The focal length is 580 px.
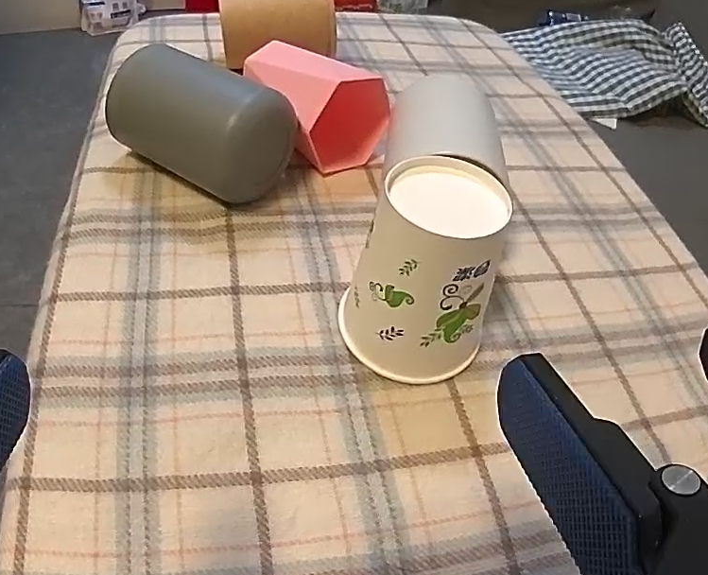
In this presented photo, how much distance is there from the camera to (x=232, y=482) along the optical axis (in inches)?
8.66

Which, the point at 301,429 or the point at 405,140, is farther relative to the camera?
the point at 405,140

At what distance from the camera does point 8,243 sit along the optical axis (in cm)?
95.7

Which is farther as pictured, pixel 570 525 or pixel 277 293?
pixel 277 293

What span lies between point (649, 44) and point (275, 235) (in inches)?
40.55

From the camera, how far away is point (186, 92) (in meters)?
0.299

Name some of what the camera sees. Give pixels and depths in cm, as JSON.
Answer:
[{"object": "plaid-covered table", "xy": [247, 492], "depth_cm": 21.8}]

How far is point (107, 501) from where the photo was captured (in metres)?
0.203

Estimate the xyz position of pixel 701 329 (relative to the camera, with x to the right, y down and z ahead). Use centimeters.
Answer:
(21.1, 3.3, 30.8)

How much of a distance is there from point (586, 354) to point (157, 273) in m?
0.227

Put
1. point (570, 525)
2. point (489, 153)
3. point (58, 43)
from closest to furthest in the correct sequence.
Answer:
point (570, 525) → point (489, 153) → point (58, 43)

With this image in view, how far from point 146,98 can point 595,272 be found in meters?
0.285

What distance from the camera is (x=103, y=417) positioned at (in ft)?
0.747

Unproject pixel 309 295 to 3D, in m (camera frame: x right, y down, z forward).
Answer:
(-0.022, 0.004, 0.293)

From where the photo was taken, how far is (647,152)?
84.8 centimetres

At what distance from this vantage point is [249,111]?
0.966 feet

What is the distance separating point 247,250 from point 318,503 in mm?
146

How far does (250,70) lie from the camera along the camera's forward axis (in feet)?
1.227
